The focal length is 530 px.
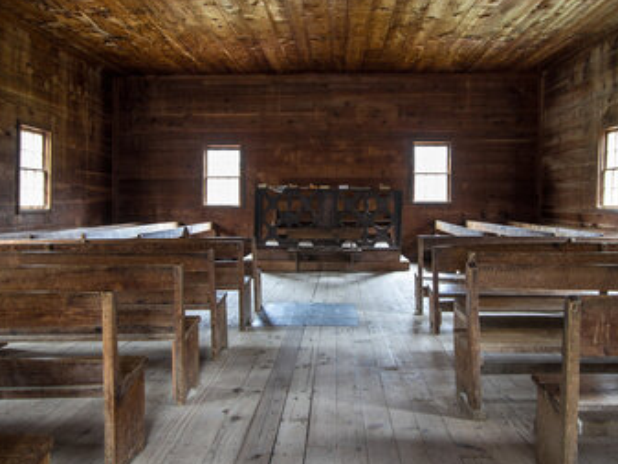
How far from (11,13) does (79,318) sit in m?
6.14

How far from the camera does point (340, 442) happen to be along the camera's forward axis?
2.29m

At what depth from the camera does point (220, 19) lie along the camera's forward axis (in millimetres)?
6725

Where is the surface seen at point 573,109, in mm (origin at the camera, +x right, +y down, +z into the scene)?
(4133, -1922, 7994)

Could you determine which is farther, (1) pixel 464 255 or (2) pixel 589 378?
(1) pixel 464 255

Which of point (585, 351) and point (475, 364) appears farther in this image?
point (475, 364)

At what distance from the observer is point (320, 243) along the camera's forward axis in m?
8.91

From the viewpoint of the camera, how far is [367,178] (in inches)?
376

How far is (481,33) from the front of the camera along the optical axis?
7163 mm

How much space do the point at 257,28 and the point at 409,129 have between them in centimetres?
359

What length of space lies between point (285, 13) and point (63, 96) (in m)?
3.71

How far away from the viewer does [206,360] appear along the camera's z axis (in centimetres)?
351

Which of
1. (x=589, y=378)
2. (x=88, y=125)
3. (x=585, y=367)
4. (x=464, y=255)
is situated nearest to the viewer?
(x=589, y=378)

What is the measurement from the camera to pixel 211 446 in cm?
228

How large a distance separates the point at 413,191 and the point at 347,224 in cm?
157

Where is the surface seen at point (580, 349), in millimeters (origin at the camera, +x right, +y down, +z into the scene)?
(849, 365, 1608)

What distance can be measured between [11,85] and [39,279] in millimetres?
5189

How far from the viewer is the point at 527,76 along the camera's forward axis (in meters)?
9.22

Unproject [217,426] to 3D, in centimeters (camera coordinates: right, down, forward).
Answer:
(-42, 90, 248)

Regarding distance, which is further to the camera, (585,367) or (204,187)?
(204,187)

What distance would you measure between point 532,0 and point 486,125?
3.64 meters

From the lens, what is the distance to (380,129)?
951 cm

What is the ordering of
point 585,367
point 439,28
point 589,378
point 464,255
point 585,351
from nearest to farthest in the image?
1. point 585,351
2. point 589,378
3. point 585,367
4. point 464,255
5. point 439,28
